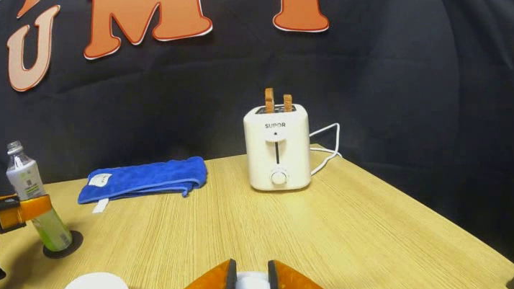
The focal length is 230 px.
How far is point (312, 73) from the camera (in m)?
0.616
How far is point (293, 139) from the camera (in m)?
0.424
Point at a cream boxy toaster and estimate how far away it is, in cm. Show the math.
Pixel: (277, 140)
Edge pixels: (245, 141), (309, 138)
Size in the image = √((309 - 245)² + (141 - 138)²) = 64 px
True size ≈ 12.3 cm
Distance = focal length × true size / size in the image = 230 × 12.3 / 64 = 44.2 cm
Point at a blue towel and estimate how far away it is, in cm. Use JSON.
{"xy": [175, 176], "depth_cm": 55.8}
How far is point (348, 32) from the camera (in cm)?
54.7
